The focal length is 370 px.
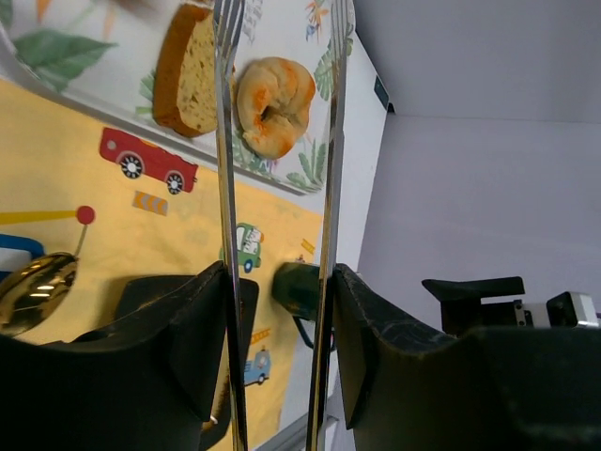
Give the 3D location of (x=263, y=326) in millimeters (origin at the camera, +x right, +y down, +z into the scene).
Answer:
(-42, 137, 518)

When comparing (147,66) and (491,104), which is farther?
(491,104)

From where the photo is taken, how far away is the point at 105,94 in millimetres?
265

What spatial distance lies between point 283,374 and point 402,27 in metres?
0.609

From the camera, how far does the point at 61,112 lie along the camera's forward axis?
24.1 cm

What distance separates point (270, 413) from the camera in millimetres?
584

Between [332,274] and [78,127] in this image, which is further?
[78,127]

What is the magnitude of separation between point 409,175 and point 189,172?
2.110ft

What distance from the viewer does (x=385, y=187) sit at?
35.18 inches

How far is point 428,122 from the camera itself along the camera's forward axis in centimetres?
86.4

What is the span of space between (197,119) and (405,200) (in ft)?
2.145

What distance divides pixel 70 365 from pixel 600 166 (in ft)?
3.005

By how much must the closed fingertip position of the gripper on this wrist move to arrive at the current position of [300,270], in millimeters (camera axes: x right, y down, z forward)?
(16, 41, 369)

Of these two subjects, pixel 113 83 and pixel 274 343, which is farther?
pixel 274 343

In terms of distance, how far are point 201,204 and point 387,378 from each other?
0.335 meters

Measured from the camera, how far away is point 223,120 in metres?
0.131

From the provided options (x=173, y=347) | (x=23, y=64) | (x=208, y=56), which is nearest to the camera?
(x=173, y=347)

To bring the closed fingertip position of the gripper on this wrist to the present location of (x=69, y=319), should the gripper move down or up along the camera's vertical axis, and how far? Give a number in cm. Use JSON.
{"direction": "down", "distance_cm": 5.0}

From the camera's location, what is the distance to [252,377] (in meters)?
0.515

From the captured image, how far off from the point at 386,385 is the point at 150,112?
0.298m

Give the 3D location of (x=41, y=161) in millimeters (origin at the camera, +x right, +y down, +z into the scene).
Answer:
(-163, -44, 236)

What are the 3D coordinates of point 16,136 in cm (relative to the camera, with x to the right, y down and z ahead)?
(-16.9, -5.6, 22.2)

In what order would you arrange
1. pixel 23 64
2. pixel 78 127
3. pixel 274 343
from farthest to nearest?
pixel 274 343
pixel 78 127
pixel 23 64

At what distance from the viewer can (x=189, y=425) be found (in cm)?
9.6

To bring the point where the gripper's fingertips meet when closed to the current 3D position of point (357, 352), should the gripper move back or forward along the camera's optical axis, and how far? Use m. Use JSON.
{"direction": "back", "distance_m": 0.061}

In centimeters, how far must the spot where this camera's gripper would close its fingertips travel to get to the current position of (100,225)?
19.4

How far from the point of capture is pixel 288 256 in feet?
1.803
